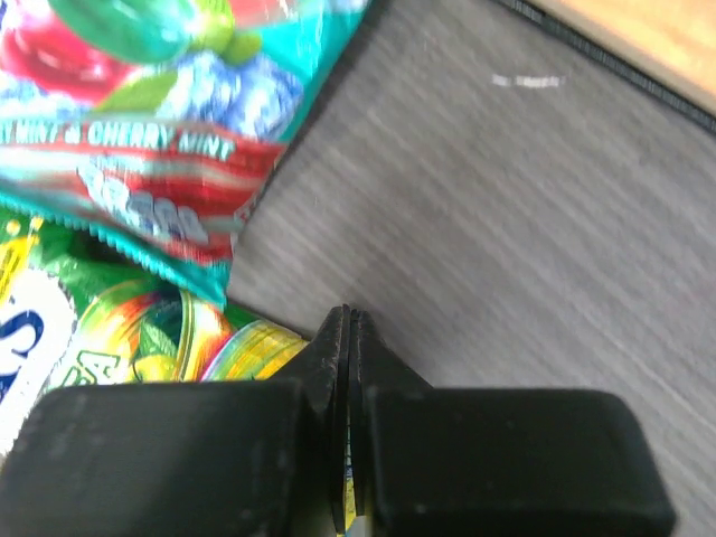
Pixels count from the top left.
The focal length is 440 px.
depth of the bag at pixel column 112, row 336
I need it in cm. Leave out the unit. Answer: 13.2
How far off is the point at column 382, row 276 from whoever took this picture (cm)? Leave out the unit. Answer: 15.1
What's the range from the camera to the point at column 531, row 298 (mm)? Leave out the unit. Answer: 148
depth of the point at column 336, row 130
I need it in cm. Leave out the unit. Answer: 14.9
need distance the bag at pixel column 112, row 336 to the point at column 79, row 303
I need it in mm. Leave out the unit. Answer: 14
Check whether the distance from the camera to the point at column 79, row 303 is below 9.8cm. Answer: no
